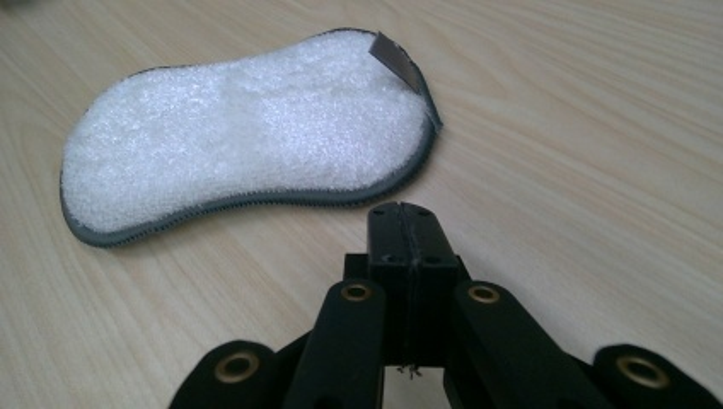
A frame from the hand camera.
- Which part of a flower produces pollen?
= The anther
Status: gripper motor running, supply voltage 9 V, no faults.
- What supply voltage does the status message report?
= The reported supply voltage is 9 V.
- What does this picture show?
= A white, fuzzy, sponge-like pad with dark grey edging lies on a pale wood-grain surface, with a black gripper in the foreground.
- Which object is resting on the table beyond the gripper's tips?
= A white pad with a dark edge is resting on the table.
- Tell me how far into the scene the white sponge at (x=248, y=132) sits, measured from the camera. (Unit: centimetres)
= 15.6
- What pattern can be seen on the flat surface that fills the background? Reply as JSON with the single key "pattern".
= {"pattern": "wood grain"}
